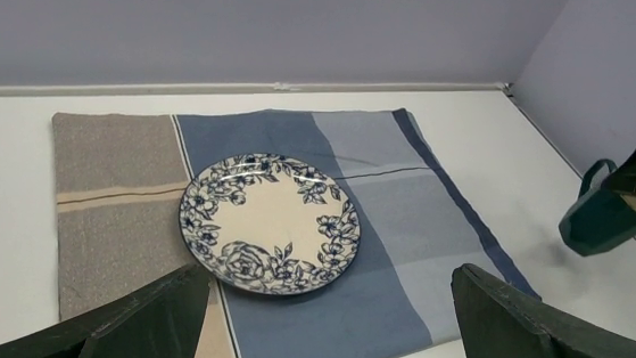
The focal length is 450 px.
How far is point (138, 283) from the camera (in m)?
0.45
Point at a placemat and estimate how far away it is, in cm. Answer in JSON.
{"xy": [125, 168], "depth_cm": 53.5}
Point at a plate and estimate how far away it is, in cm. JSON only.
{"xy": [272, 225], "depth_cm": 53.9}
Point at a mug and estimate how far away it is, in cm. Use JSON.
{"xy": [603, 219], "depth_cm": 54.9}
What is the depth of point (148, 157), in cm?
55.4
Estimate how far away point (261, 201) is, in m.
0.56
